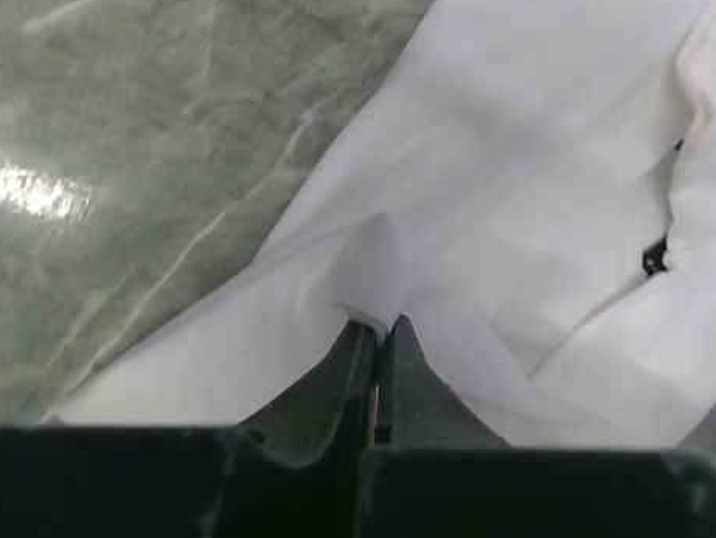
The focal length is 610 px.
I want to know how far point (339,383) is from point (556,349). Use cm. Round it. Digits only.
20

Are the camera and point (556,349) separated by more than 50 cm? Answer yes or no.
No

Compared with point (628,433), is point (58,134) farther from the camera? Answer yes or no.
No

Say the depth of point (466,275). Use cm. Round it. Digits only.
25

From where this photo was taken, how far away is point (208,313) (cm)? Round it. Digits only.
22

